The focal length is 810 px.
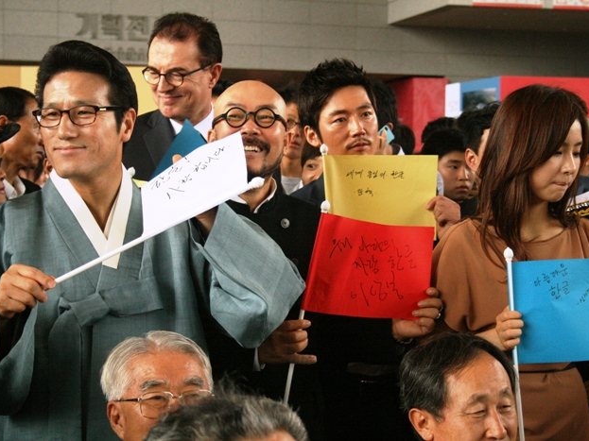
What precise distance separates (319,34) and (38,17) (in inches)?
147

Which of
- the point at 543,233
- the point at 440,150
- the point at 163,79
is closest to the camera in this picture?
the point at 543,233

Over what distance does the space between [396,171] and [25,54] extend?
8873mm

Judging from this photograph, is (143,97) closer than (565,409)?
No

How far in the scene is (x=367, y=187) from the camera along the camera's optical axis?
8.04ft

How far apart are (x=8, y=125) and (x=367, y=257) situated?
107 centimetres

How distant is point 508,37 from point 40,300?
1153 cm

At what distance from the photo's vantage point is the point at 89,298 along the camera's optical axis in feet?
5.82

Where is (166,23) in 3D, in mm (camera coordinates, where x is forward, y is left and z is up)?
(3067, 484, 749)

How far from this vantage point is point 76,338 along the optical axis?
1.77 metres

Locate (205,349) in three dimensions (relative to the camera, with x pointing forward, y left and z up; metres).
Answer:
(1.90, 0.21, -0.30)

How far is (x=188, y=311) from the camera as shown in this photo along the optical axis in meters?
1.88

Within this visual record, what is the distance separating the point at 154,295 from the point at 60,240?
0.25 meters

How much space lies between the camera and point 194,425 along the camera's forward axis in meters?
0.99

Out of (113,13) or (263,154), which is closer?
(263,154)

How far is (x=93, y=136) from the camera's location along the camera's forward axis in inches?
73.5

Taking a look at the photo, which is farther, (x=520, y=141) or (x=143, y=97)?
(x=143, y=97)

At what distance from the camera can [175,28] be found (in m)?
3.03

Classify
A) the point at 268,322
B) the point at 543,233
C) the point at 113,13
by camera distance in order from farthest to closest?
the point at 113,13
the point at 543,233
the point at 268,322

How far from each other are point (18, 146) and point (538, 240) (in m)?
2.40

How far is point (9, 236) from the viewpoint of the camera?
1.81m

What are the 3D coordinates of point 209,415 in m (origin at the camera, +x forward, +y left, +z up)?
(1.00, 0.11, -0.24)

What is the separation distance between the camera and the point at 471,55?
12.0m
